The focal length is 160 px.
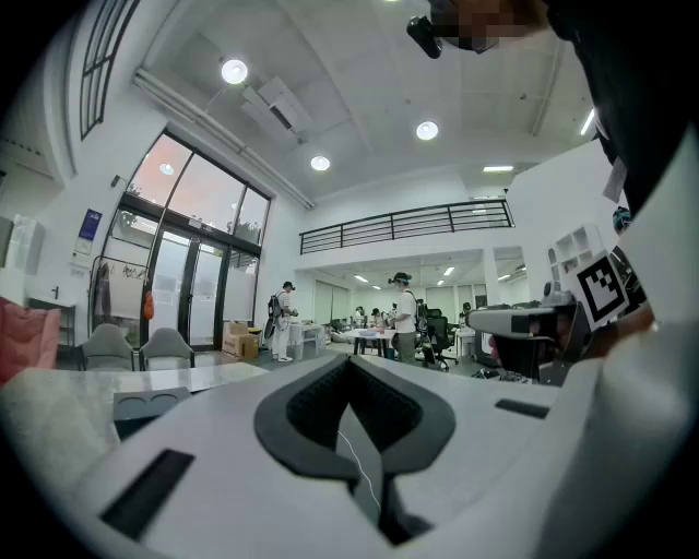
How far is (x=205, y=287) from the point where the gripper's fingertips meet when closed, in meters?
4.219

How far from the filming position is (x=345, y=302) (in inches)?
292.51

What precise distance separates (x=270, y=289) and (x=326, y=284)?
2.972 metres

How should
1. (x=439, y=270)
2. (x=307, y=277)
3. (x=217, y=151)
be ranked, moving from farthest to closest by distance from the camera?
1. (x=307, y=277)
2. (x=439, y=270)
3. (x=217, y=151)

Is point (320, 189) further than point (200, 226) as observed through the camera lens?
Yes

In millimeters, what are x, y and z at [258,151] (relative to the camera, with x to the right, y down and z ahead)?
(-2479, -3461, 3531)

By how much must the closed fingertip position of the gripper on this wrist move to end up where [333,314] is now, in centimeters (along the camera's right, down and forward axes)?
(-65.7, 160.2, 688.6)

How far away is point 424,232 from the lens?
3959 mm

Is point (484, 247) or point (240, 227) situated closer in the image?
point (484, 247)

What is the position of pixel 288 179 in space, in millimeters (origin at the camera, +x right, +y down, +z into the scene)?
(-1939, -3167, 4723)

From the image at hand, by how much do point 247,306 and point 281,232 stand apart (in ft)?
7.891

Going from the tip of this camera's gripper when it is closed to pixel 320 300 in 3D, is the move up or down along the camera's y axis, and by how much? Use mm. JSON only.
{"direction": "down", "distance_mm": 928}

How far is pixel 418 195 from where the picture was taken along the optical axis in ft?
13.987

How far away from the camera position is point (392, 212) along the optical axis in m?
4.406

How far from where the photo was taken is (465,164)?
12.759 feet

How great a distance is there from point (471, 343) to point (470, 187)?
5179mm

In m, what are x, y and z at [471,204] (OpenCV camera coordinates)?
(3.161, -1.866, 3.470)

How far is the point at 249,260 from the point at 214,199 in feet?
5.910

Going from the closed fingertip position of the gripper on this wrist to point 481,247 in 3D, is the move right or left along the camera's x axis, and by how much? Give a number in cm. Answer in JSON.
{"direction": "right", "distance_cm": 304.5}

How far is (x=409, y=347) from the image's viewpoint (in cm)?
228.3

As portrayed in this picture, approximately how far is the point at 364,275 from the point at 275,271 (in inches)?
121.24

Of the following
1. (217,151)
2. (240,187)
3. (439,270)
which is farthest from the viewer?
(439,270)

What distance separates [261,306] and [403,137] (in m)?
5.977

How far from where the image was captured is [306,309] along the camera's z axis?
5774 mm

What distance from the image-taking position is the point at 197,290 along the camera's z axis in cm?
274.2

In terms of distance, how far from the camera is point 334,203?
5.408 metres

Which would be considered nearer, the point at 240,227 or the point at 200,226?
the point at 200,226
